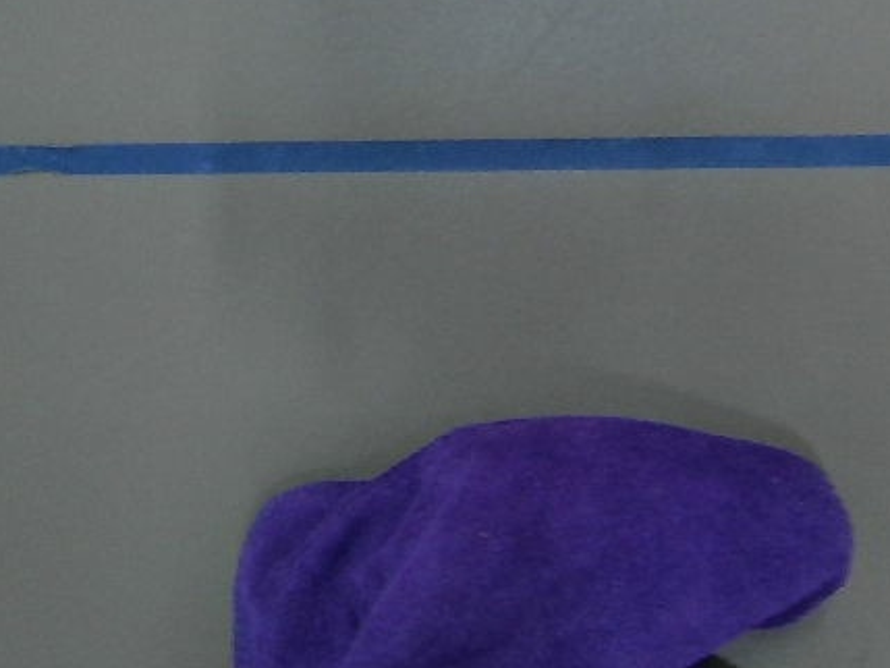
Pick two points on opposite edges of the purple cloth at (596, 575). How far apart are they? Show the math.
Real size: about 16.9 cm
Opposite edges: (239, 575), (845, 575)
Size in the image = 845 - 239 = 606 px
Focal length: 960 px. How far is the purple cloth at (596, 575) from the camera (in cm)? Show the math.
Depth = focal length * real size / size in the image = 960 * 16.9 / 606 = 26.8 cm
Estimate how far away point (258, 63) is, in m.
0.306
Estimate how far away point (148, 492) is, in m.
0.295
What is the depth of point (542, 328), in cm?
29.5
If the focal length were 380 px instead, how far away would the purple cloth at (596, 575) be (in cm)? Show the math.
Depth = focal length * real size / size in the image = 380 * 16.9 / 606 = 10.6 cm
